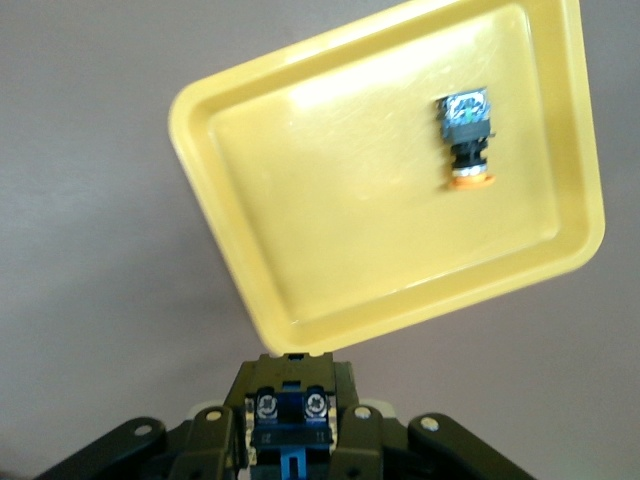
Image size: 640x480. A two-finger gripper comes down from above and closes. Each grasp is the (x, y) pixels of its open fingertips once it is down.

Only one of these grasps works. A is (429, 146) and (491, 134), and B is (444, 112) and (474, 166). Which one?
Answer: A

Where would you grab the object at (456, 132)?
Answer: [[422, 166], [503, 128]]

